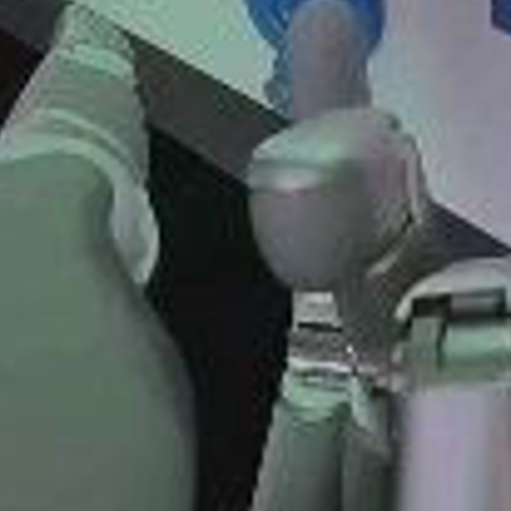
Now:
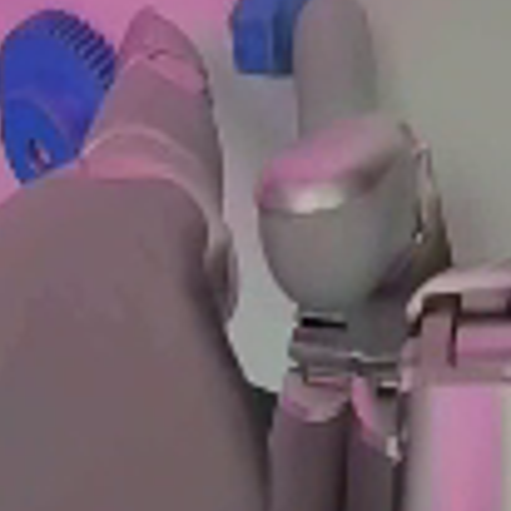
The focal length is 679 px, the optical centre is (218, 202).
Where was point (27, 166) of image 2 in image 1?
[263, 19]
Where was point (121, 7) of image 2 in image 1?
out of view
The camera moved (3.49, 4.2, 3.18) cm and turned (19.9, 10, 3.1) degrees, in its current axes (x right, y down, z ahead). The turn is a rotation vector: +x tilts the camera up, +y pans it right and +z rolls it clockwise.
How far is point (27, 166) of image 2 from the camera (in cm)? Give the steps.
Same point in image 1: (263, 19)
Lens distortion: too large to triangulate
Depth by eye ~ 20.8 cm
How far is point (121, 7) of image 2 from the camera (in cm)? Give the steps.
Same point in image 1: out of view, so can't triangulate
Depth by eye ~ 18.3 cm
